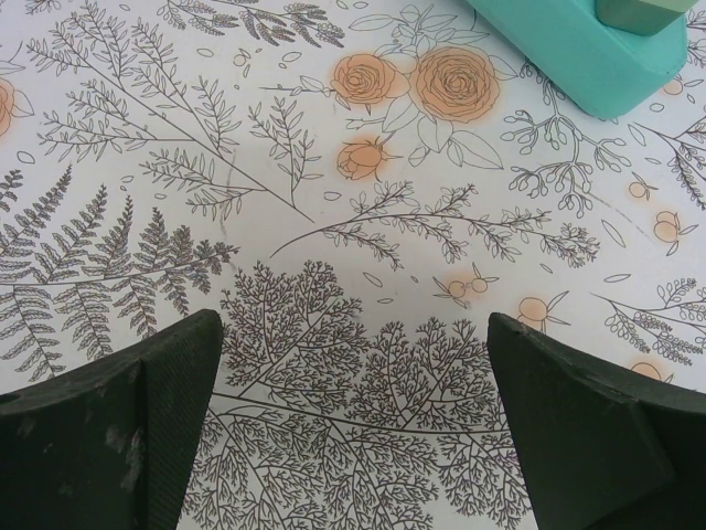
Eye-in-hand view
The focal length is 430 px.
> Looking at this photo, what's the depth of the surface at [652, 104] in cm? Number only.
19.0
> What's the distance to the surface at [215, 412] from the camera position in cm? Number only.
16.1
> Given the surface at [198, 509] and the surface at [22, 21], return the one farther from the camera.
surface at [22, 21]
